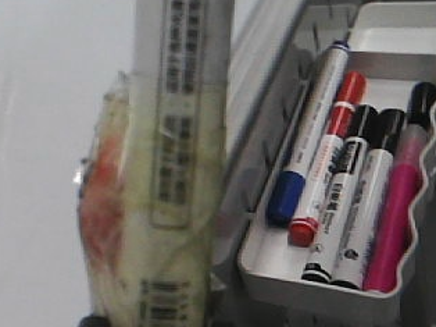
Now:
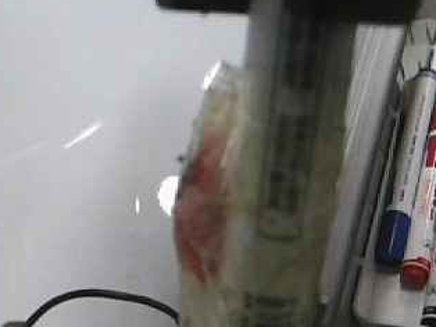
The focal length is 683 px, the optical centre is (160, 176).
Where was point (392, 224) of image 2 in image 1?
[286, 184]
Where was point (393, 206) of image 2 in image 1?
[290, 167]
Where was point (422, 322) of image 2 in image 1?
[303, 277]
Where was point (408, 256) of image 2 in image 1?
[298, 215]
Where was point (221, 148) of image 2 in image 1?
moved
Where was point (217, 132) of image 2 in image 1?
moved
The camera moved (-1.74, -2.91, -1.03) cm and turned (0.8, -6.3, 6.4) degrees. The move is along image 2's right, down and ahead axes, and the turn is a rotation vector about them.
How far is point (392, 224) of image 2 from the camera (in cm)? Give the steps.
Same point in image 1: (286, 184)
Lens distortion: small
With the camera's turn undone = (286, 184) rotated by (-0.8, 6.3, -6.4) degrees = (366, 175)
Parallax in y = 175 − 224 = -49 px
Pixels from centre = 175 − 176 = -1 px
Depth = (focal length × move down − pixels from centre × move ahead) / parallax = (683 × (-2.91) − (-1) × (-1.03)) / (-49) = (-1987.53 − 1.03) / (-49) = -1988.56 / (-49) = 40.6 cm
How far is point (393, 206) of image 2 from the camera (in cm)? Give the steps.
Same point in image 1: (290, 167)
Lens distortion: small
With the camera's turn undone = (290, 167) rotated by (-0.8, 6.3, -6.4) degrees = (368, 157)
Parallax in y = 157 − 206 = -49 px
Pixels from centre = 157 − 176 = -19 px
Depth = (focal length × move down − pixels from centre × move ahead) / parallax = (683 × (-2.91) − (-19) × (-1.03)) / (-49) = (-1987.53 − 19.57) / (-49) = -2007.1 / (-49) = 41.0 cm
